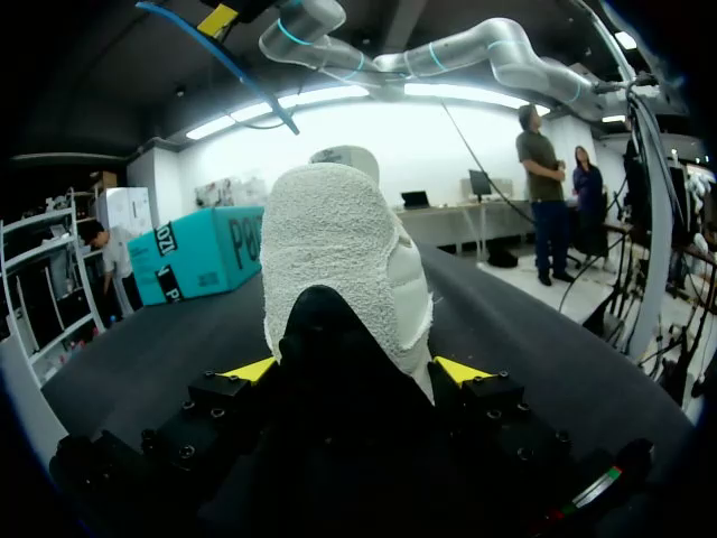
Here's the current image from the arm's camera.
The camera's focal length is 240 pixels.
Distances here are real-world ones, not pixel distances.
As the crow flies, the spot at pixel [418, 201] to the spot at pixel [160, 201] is 3678 mm.
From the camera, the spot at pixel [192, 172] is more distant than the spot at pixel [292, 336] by 2757 mm.
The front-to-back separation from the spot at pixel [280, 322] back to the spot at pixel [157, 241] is 261 mm.
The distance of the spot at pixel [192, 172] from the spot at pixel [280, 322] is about 4144 mm.
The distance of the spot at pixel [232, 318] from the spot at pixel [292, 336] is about 235 mm.
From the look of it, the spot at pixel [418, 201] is 2880 mm from the camera.
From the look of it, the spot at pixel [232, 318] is 267 mm from the camera.
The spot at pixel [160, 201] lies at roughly 2429 mm from the camera.
